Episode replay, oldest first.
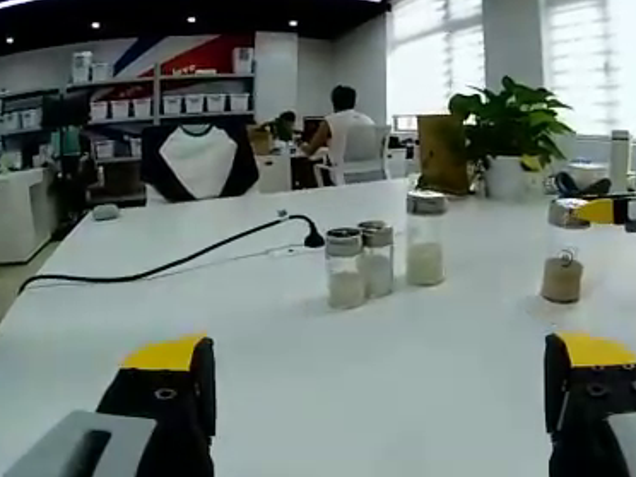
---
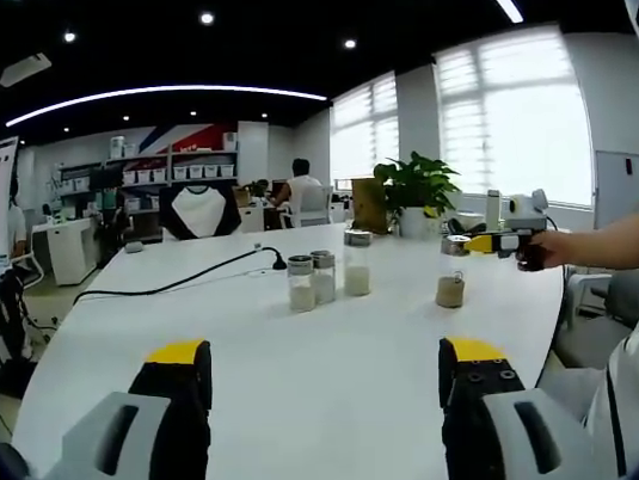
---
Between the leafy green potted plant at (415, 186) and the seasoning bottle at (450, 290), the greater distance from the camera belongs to the leafy green potted plant.
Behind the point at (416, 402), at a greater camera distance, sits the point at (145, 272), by 37cm.
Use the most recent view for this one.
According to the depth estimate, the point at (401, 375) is 24cm from the camera.
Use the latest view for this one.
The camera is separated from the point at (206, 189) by 129cm.
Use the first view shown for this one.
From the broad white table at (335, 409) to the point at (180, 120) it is 498cm.
